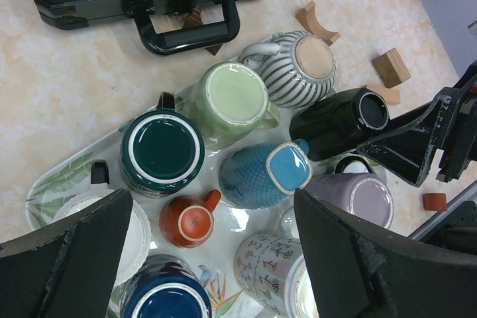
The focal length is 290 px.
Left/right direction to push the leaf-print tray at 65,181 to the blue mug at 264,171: right.
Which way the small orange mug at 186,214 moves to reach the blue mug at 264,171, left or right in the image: right.
